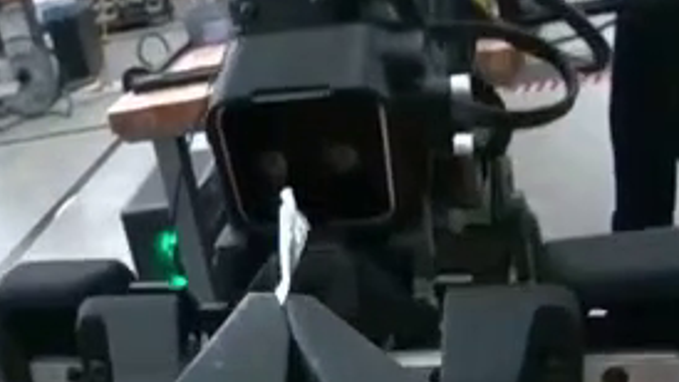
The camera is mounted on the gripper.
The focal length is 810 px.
- How far is the spot at pixel [566, 360] to the spot at pixel [115, 43] in cm? Number only.
= 573.4
- How far is the spot at pixel [353, 316] to the spot at pixel [311, 353] in cm? Number only.
= 12.8
- How far is the spot at pixel [197, 179] to the spot at pixel [546, 179] in cm? Number only.
= 181.0
- Tell me how far into the scene the spot at pixel [197, 179] sits, measured from the camera. Measure in cm. Number only.
= 163.7
- Are the camera and the spot at pixel [115, 43] separated by more than 1000 centimeters?
= no
- Work out how far the spot at pixel [586, 288] is from the camera's viewpoint. Measure in cm. Number only.
= 19.9
